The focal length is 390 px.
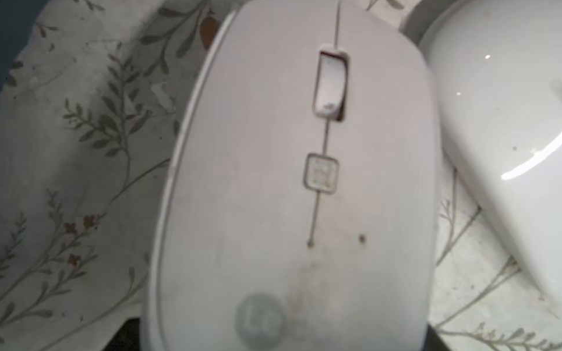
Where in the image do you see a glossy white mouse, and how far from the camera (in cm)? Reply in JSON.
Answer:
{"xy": [557, 140], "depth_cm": 11.3}

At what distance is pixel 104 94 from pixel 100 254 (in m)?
0.050

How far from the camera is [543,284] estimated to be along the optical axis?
0.454 feet

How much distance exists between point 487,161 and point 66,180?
13.1cm

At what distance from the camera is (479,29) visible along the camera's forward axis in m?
0.113

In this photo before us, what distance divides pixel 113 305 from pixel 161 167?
4.6 centimetres

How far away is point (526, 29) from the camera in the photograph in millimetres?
110

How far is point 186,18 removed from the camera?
0.405 ft

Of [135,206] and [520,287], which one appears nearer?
[135,206]

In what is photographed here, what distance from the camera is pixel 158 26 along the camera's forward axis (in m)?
0.123

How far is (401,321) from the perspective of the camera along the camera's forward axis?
0.236ft

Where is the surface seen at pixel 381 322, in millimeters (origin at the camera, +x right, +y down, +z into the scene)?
(17, 23, 71)

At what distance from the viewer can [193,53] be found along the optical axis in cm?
12.6

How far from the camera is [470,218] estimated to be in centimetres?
14.7

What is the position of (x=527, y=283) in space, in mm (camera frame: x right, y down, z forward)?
(90, 36, 154)

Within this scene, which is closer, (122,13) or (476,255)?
(122,13)

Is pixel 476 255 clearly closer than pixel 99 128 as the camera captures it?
No
